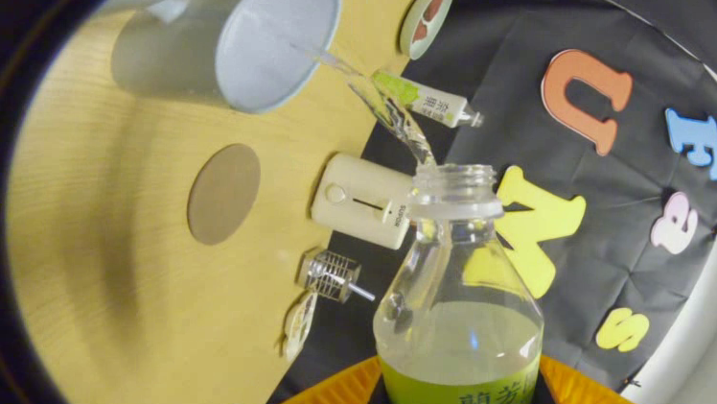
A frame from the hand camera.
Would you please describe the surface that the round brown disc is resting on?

It is resting on a light wood-grain tabletop.

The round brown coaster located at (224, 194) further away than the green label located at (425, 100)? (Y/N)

N.

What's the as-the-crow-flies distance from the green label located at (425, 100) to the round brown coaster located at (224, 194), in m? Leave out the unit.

0.352

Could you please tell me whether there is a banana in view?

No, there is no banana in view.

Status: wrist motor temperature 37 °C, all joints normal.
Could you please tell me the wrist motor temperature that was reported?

37 °C

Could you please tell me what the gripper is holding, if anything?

A clear plastic bottle

